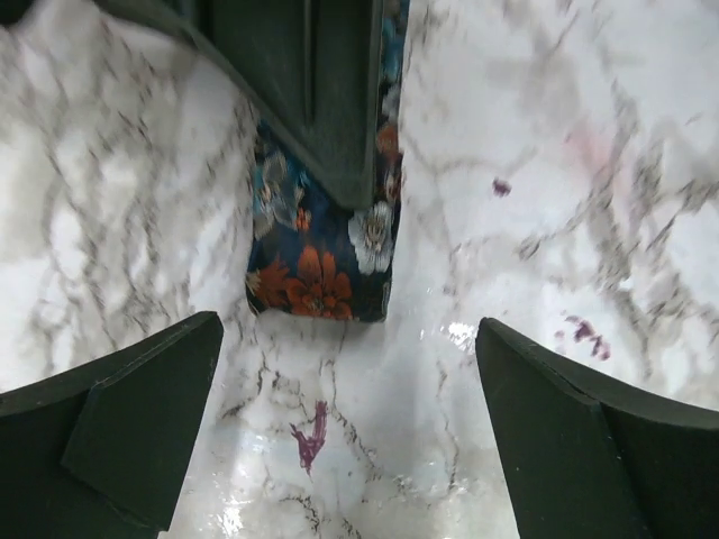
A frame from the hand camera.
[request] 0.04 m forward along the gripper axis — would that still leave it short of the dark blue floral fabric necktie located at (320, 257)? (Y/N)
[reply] N
